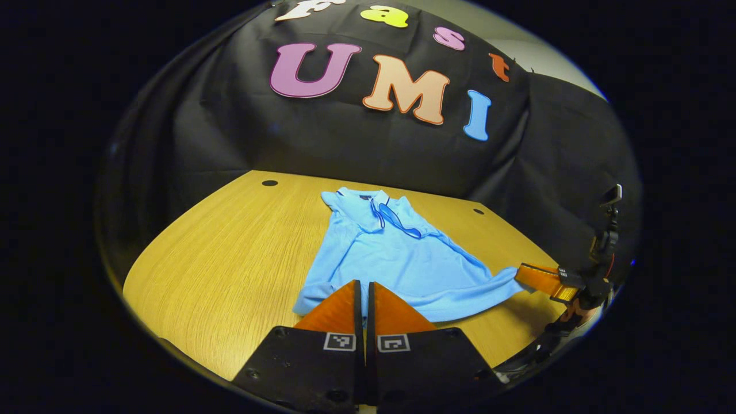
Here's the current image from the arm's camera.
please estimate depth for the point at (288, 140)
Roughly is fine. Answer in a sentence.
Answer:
The camera sees the point at (288, 140) at a depth of 581 mm.
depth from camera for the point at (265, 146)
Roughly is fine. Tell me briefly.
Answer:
The point at (265, 146) sits 578 mm from the camera.
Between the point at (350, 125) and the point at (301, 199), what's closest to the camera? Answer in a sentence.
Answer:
The nearer to the camera, of the point at (350, 125) and the point at (301, 199), is the point at (301, 199).
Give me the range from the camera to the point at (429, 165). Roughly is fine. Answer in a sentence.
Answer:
The point at (429, 165) appears at a camera distance of 704 mm.
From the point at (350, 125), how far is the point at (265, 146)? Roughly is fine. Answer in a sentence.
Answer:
The segment joining the point at (350, 125) and the point at (265, 146) has a length of 331 mm.
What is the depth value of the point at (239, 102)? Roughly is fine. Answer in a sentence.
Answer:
The image puts the point at (239, 102) at a depth of 443 mm.
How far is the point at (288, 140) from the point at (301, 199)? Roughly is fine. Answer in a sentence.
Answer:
A straight line from the point at (288, 140) to the point at (301, 199) would be 304 mm long.
